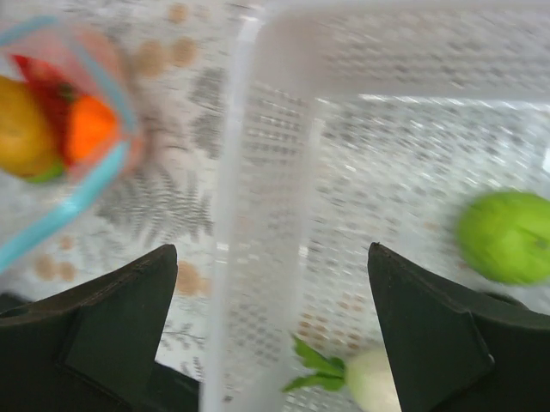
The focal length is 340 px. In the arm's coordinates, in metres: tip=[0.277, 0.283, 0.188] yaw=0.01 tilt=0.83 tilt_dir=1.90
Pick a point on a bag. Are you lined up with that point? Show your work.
Bag: at (93, 178)
Where the gripper would land if it went straight down: (335, 214)
Error right in the image ≈ -0.140 m
Error up in the image ≈ 0.033 m
Image right, in the arm's axes = (cos(yaw), sin(yaw)) = (cos(0.01), sin(0.01)) = (1.000, 0.010)
Image up, in the arm's axes = (-sin(yaw), cos(yaw)) = (-0.010, 1.000)
Move = error right × image right + error up × image up = -0.140 × (1.000, 0.010) + 0.033 × (-0.010, 1.000) = (-0.140, 0.032) m
New position = tip + move = (0.277, 0.283) + (-0.140, 0.032) = (0.137, 0.315) m
Distance to move = √((-0.140)² + 0.032²) = 0.144 m
Lined up (within 0.02 m)? 0.144 ≥ 0.02, so no
